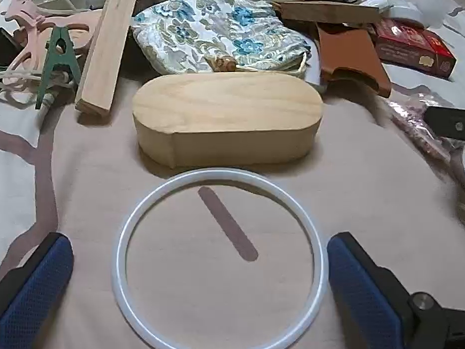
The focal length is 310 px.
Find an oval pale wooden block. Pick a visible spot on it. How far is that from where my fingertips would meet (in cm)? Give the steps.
Where the fingertips would meet: pixel (195, 229), depth ≈ 13.1 cm
Oval pale wooden block: pixel (225, 118), depth ≈ 13.0 cm
Ahead = object depth − fingertip depth = 13.0 − 13.1 = -0.1 cm
Right of the fingertips ≈ 1.2 cm
Down from the fingertips ≈ -4.8 cm
Distance = √(ahead² + right² + down²) = √((-0.1)² + 1.2² + (-4.8)²) = 4.9 cm
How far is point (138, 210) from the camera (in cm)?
12.2
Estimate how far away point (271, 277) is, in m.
0.10
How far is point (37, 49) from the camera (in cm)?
18.1
